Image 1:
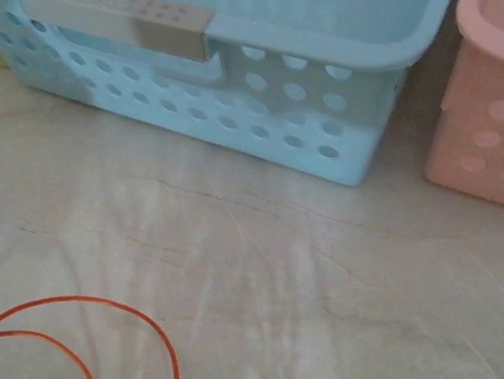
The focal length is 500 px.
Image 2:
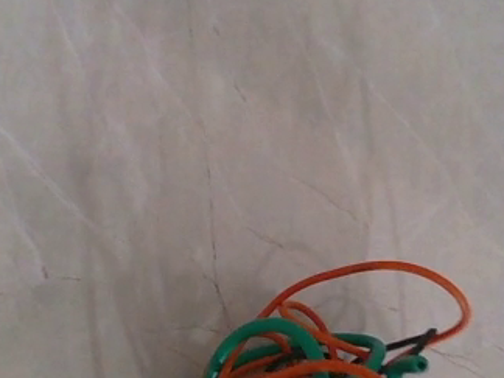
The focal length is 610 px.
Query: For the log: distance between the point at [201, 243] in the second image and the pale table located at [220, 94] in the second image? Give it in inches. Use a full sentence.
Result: The point at [201, 243] in the second image and the pale table located at [220, 94] in the second image sit about 1.4 inches from each other.
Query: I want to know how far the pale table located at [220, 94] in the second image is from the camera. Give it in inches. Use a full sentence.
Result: The scene depth at the pale table located at [220, 94] in the second image is 5.8 inches.
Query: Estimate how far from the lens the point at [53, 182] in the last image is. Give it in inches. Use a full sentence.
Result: Judging by eye, the point at [53, 182] in the last image is 5.4 inches from the camera.
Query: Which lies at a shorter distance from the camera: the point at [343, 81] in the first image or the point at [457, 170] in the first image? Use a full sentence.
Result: Between the point at [457, 170] in the first image and the point at [343, 81] in the first image, the nearer to the camera turns out to be the point at [343, 81] in the first image.
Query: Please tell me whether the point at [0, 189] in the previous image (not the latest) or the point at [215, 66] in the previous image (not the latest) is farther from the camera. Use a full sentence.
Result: Seen from the camera, of the point at [0, 189] in the previous image (not the latest) and the point at [215, 66] in the previous image (not the latest) the further one is the point at [0, 189] in the previous image (not the latest).
